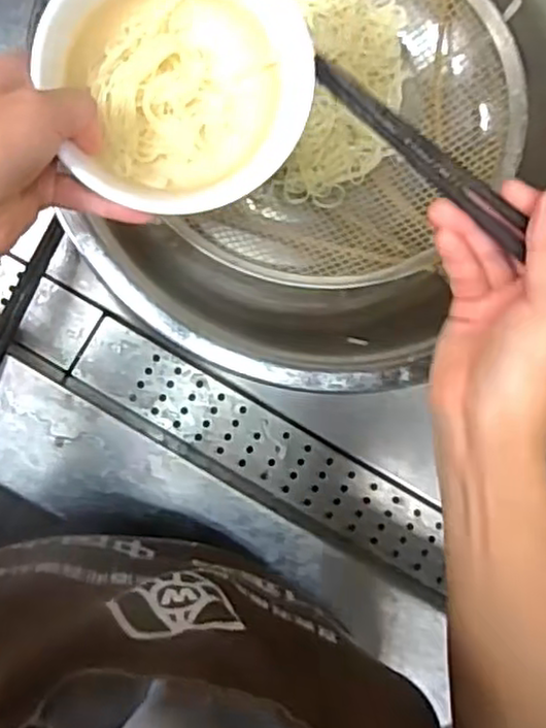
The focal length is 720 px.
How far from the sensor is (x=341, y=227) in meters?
0.54

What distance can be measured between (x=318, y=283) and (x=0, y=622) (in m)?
0.30

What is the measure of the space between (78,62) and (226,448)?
335 mm

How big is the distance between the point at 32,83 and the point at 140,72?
6.8 cm

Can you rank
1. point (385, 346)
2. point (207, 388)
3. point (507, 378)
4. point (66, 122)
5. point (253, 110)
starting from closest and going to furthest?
point (66, 122)
point (507, 378)
point (253, 110)
point (385, 346)
point (207, 388)

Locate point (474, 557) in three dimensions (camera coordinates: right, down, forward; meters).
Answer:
(0.086, 0.081, 0.348)

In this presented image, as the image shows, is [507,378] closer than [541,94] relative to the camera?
Yes

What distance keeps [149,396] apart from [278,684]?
32.4 cm

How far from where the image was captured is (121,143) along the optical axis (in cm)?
35.1

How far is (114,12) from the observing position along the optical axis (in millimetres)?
330

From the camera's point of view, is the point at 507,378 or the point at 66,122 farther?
the point at 507,378

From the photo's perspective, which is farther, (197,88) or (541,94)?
(541,94)

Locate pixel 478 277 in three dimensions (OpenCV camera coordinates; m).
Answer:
(0.098, -0.044, 0.358)

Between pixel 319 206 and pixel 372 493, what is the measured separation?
0.758 feet

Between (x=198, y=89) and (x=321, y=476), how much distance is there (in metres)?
0.34

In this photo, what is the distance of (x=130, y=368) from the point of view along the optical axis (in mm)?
565

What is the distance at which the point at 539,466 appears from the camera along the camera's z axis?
33.8 cm

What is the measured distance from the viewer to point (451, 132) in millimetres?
536

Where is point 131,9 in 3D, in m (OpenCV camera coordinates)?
(-0.071, -0.179, 0.334)

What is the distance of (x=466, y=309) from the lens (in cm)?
37.2

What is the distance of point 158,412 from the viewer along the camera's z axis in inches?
22.51

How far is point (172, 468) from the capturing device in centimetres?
52.7

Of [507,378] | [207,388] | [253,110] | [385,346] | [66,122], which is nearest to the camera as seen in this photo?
[66,122]
